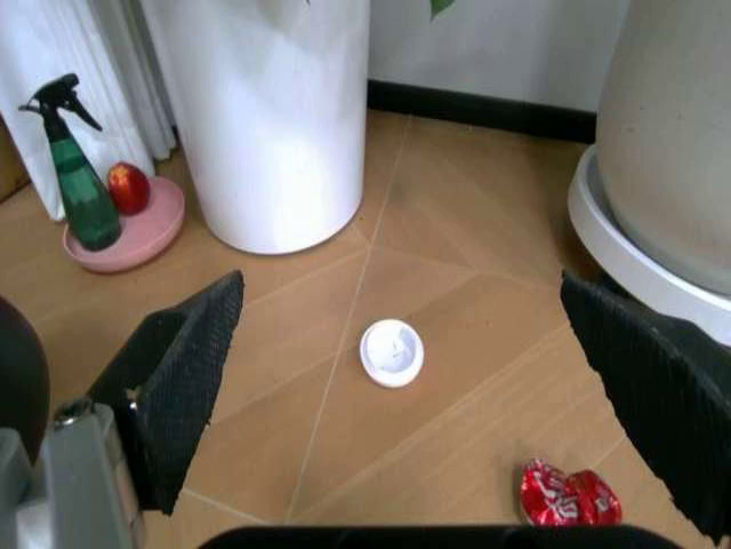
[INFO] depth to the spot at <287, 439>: 49 cm
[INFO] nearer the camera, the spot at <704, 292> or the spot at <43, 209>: The spot at <704, 292>
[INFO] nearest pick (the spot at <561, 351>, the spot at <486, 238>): The spot at <561, 351>
